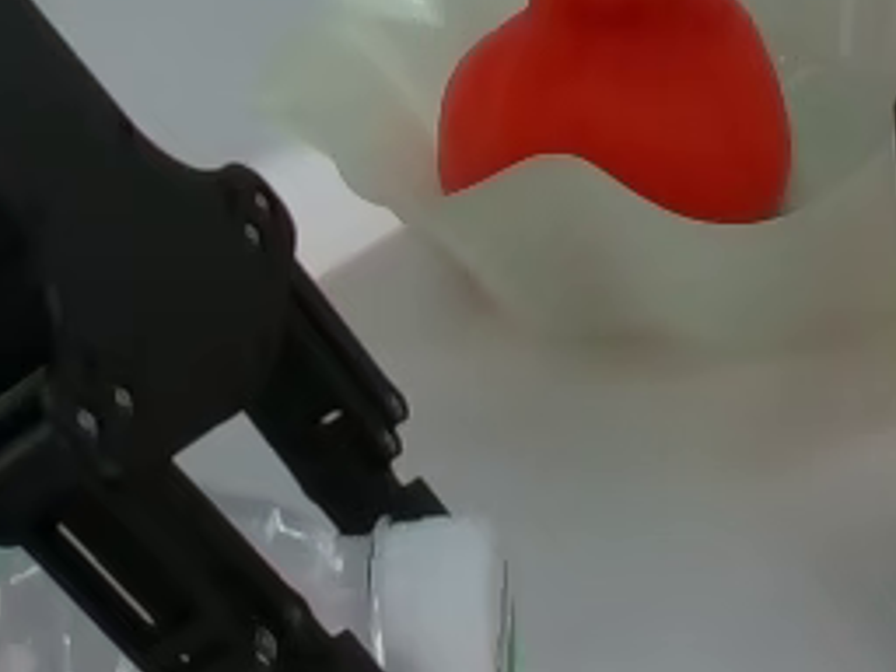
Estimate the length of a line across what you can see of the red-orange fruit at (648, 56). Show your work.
Actual size ≈ 7.0 cm
Edges: (483, 38), (775, 71)
Apparent size = √((775 - 483)² + (71 - 38)²) = 294 px
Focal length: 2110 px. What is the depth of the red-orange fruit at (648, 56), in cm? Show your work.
Distance from the camera = focal length · actual size / apparent size = 2110 · 7.0 / 294 = 50.2 cm
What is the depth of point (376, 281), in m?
0.520
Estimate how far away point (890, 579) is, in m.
0.382
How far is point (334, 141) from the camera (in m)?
0.513
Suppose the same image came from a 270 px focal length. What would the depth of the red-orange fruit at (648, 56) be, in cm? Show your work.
Distance from the camera = focal length · actual size / apparent size = 270 · 7.0 / 294 = 6.4 cm
